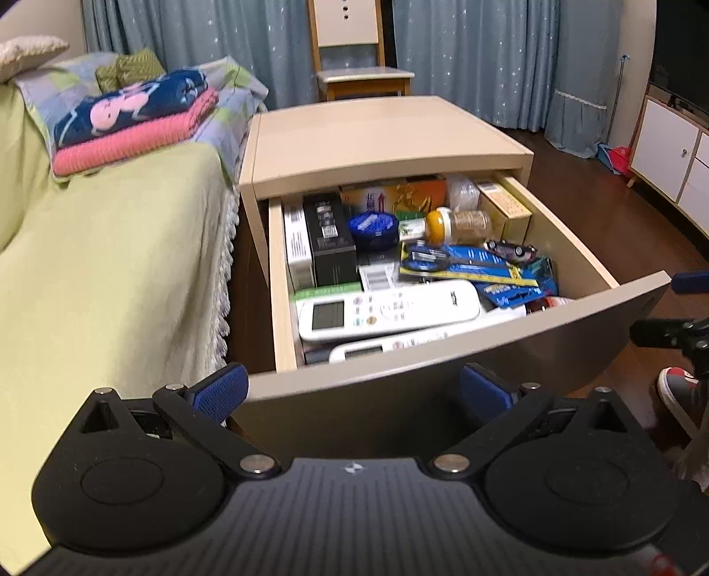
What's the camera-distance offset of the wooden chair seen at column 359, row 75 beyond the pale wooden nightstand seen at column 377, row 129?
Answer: approx. 29.3 inches
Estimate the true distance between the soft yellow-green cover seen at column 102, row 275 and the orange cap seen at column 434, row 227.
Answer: approx. 17.5 inches
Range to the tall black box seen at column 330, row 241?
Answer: approx. 13.4 inches
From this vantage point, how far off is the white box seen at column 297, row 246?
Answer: approx. 13.6 inches
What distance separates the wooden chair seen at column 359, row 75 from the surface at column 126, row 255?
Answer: approx. 48.5 inches
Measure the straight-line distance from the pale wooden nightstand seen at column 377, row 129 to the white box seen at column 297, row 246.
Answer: approx. 9.6 inches
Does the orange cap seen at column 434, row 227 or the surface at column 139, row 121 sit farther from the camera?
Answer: the surface at column 139, row 121
